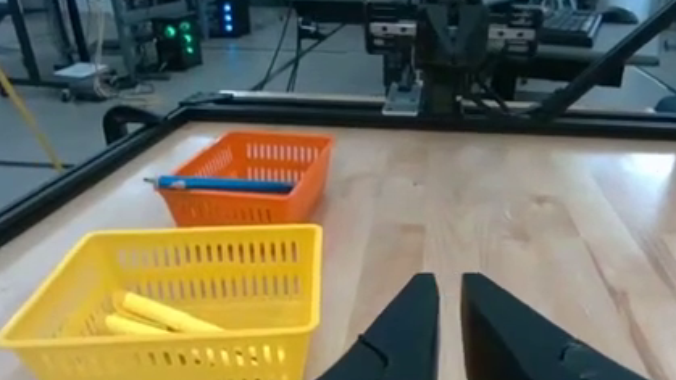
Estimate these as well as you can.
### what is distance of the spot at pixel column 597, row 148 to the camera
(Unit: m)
0.648

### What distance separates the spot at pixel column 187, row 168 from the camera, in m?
0.477

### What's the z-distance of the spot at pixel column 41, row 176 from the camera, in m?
2.794

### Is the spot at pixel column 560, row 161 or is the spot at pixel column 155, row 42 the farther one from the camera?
spot at pixel column 155, row 42

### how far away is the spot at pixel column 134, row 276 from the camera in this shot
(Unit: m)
0.369

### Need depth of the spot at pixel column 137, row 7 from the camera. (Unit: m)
4.664

